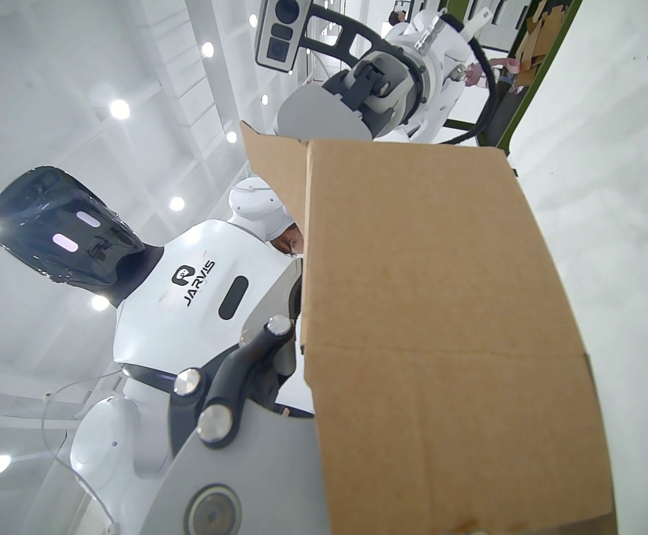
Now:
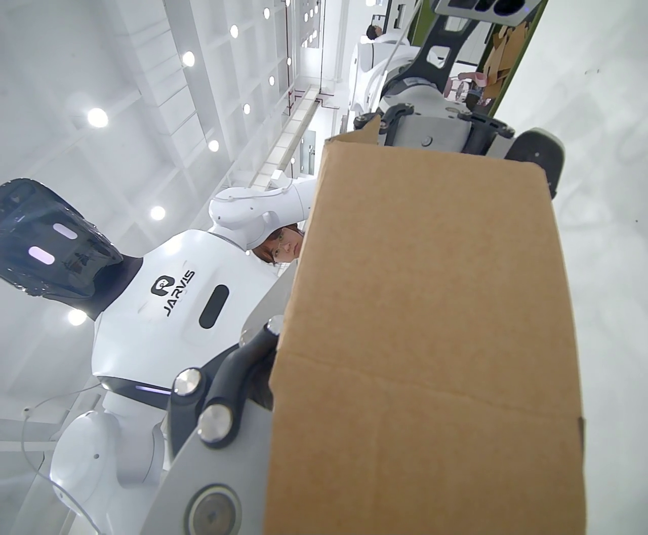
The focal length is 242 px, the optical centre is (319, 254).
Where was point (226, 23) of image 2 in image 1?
[244, 13]
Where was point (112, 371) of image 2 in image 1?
[132, 358]
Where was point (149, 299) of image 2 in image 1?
[170, 288]
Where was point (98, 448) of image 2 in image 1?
[117, 435]
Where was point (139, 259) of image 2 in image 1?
[161, 248]
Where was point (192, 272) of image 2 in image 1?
[212, 263]
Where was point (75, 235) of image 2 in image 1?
[98, 223]
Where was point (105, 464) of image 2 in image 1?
[123, 452]
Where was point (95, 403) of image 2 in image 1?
[117, 384]
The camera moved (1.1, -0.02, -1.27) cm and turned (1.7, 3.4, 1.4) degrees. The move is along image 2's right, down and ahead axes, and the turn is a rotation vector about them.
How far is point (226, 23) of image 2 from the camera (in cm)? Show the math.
Same point in image 1: (244, 13)
Lens distortion: too large to triangulate
Depth ≈ 434.3 cm
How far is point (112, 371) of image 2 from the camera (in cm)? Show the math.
Same point in image 1: (132, 358)
Lens distortion: too large to triangulate
Depth ≈ 31.5 cm
